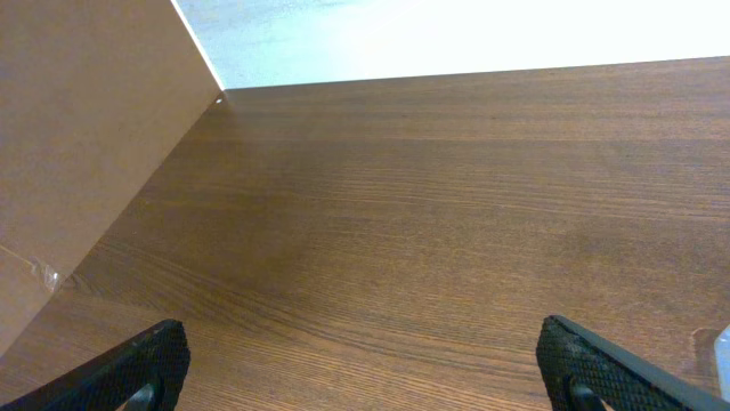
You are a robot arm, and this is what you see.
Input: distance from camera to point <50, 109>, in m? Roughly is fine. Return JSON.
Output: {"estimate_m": 0.45}
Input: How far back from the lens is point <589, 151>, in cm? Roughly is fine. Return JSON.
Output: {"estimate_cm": 39}
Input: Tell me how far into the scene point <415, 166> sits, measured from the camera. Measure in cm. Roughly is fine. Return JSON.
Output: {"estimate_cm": 45}
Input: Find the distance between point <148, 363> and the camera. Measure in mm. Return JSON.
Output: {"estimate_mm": 79}
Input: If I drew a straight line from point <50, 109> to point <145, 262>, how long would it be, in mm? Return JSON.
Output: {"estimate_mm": 223}
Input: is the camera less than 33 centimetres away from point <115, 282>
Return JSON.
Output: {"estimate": false}
